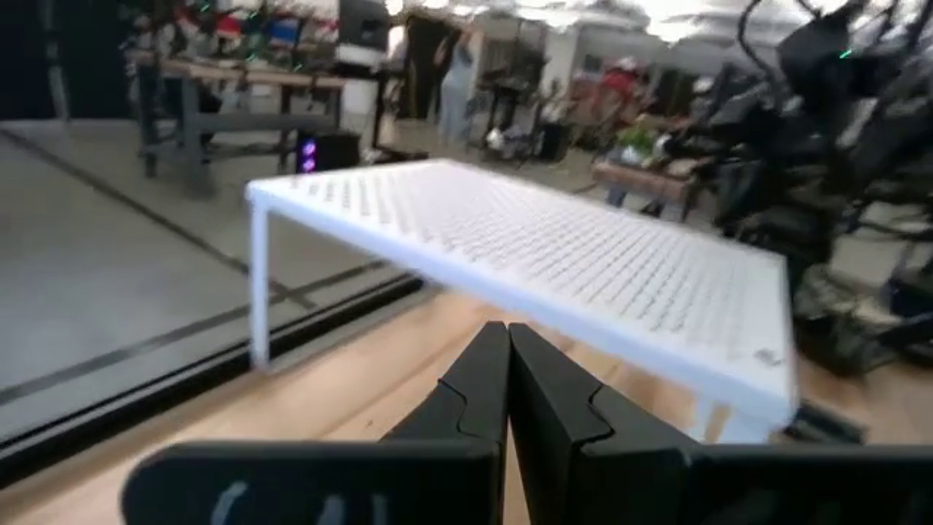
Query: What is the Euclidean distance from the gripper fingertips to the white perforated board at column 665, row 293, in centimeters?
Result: 16.9 cm
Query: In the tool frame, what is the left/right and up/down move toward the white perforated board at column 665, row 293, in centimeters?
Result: right 9.3 cm and down 4.3 cm
